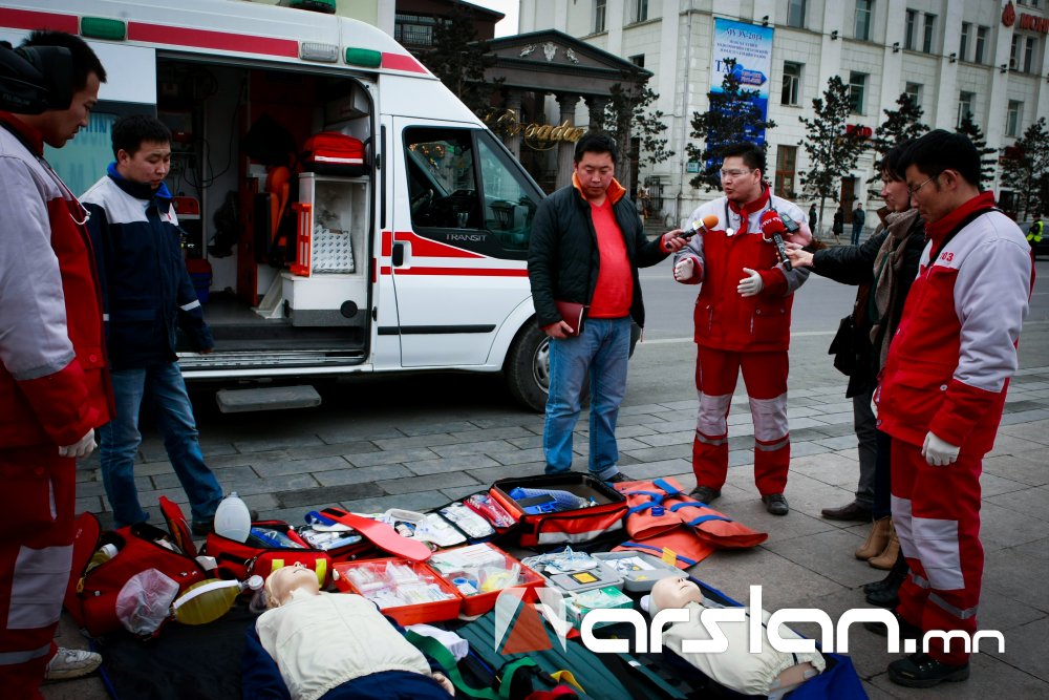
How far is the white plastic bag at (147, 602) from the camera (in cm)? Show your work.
Opposite edges: (164, 573), (127, 630)
True size ≈ 25.9 cm
Apparent size = √((164 − 127)² + (630 − 573)²) = 68 px
Focal length ≈ 890 px
Distance = focal length × true size ÷ apparent size = 890 × 25.9 ÷ 68 = 339.0 cm
